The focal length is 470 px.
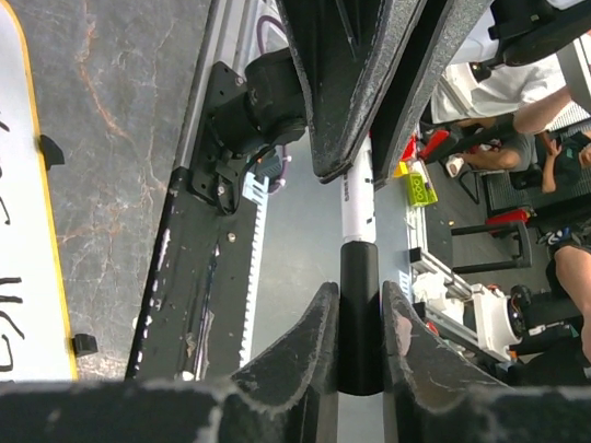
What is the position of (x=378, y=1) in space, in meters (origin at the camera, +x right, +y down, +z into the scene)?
(0.024, -0.063, 0.134)

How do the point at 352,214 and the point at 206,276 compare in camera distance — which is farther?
the point at 206,276

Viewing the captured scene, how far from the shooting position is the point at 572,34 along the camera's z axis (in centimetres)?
42.2

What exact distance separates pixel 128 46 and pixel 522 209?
4623 mm

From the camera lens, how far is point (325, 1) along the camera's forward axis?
15.0 cm

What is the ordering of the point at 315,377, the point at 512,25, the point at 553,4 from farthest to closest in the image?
the point at 512,25 → the point at 553,4 → the point at 315,377

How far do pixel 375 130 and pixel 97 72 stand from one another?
16.71 inches

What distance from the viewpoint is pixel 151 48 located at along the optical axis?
557 mm

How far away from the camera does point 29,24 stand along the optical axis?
456mm

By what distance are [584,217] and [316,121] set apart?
4917 millimetres

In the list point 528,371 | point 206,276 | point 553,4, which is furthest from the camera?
point 528,371

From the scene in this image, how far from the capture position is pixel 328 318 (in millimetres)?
108

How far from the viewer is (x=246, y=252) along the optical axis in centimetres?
57.2

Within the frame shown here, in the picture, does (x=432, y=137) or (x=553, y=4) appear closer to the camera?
(x=553, y=4)

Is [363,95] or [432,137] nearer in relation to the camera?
[363,95]

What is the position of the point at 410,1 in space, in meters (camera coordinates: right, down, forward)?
(0.032, -0.061, 0.127)

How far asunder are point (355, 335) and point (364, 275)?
1.7 cm

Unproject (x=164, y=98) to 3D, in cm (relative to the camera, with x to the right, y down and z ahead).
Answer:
(-14.1, -13.5, 54.9)

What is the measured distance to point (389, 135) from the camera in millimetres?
144

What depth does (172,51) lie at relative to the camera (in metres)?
0.582

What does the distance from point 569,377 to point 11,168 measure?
3.368 feet

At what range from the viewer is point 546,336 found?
0.997 meters

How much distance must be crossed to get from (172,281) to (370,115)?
387 mm
